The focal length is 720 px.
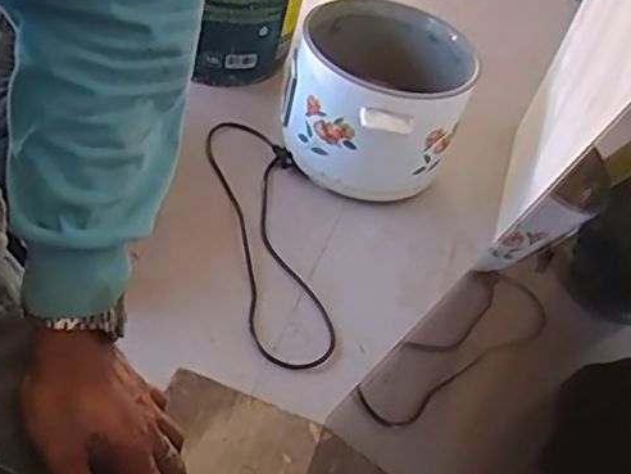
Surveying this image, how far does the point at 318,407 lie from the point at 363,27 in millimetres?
572

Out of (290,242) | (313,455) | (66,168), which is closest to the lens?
(66,168)

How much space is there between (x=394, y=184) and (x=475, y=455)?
0.36m

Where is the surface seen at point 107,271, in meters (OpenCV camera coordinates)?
(-0.136, 0.022, 0.467)

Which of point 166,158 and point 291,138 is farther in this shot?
point 291,138

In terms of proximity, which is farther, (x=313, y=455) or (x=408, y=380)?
(x=408, y=380)

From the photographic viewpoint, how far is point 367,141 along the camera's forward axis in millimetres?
924

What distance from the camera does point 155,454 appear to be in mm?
513

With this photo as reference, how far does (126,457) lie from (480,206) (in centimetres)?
72.7

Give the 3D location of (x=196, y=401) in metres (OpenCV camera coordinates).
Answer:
(-0.122, 0.168, 0.743)

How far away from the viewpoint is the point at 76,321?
1.515 feet

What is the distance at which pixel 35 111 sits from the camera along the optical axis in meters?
0.43

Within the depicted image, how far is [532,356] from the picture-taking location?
1.02 m

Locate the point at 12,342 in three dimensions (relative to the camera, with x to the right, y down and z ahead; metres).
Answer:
(-0.204, 0.070, 0.481)

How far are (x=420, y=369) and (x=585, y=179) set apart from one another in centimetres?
34.8

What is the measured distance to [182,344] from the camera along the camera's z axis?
0.79m

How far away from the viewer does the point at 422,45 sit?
40.60 inches

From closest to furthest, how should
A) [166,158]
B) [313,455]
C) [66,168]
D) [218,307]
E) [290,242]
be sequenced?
[66,168] → [166,158] → [313,455] → [218,307] → [290,242]

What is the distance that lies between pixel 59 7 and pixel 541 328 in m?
0.87

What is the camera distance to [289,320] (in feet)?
2.81

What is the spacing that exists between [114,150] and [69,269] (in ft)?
0.26

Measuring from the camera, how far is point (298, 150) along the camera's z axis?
3.306ft

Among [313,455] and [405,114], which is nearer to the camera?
[313,455]
